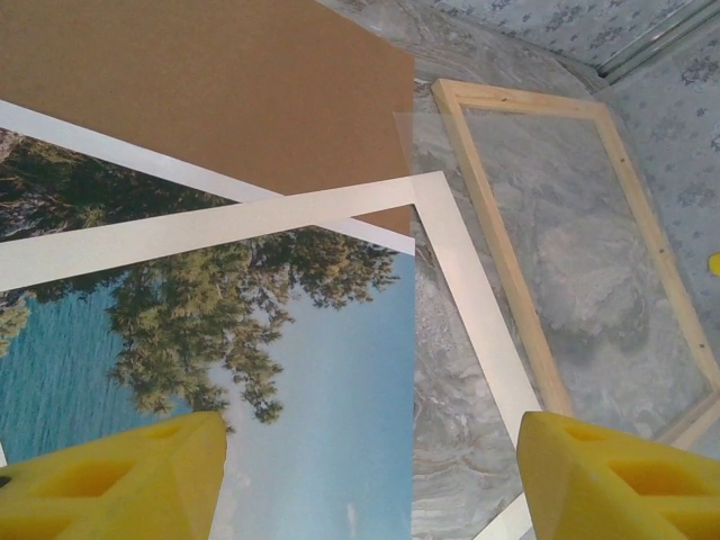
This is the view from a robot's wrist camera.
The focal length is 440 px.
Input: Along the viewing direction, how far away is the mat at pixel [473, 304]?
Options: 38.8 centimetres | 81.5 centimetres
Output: 38.8 centimetres
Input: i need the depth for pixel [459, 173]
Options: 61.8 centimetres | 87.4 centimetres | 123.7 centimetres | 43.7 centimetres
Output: 43.7 centimetres
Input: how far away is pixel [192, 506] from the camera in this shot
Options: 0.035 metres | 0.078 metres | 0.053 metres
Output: 0.078 metres
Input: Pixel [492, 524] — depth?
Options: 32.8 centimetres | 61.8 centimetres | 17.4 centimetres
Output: 32.8 centimetres
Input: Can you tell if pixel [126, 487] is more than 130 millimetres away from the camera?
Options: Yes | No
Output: No
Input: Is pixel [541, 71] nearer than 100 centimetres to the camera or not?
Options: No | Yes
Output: Yes
